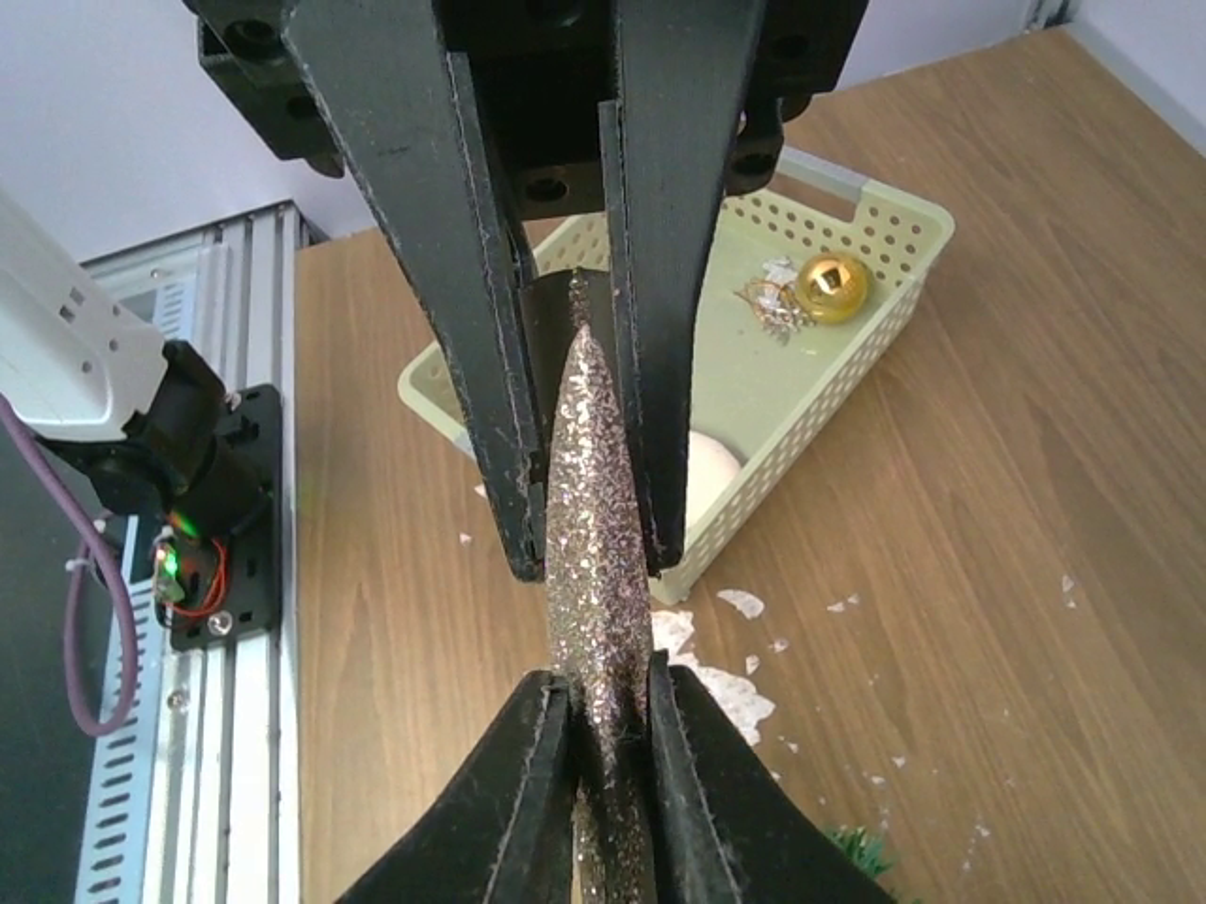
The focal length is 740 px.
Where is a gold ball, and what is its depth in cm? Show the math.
Pixel: (835, 281)
Opposite edges: (796, 288), (869, 288)
Apparent size = 869 − 796 = 73 px
Actual size ≈ 4.7 cm
Depth = focal length × actual size / apparent size = 740 × 4.7 / 73 = 47.6 cm
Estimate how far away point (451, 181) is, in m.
0.09
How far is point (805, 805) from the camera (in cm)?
36.8
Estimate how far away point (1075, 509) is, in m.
0.42
